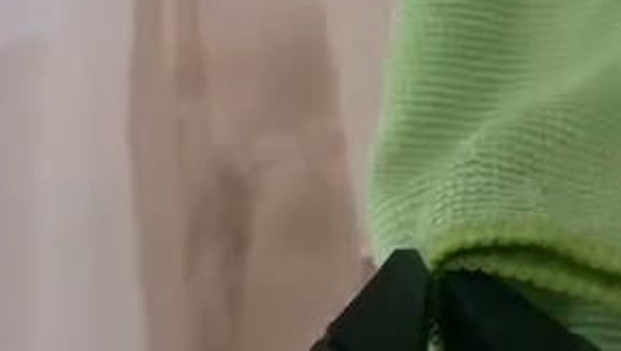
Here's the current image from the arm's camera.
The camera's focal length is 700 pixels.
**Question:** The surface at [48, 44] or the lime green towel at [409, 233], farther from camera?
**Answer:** The surface at [48, 44] is the more distant one.

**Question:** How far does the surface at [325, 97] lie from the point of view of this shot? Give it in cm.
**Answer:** The camera is 16.6 centimetres from the surface at [325, 97].

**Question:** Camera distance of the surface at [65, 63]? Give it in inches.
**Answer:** About 8.2 inches.

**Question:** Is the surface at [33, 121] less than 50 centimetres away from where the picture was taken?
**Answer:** yes

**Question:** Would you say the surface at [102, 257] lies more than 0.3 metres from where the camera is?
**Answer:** no

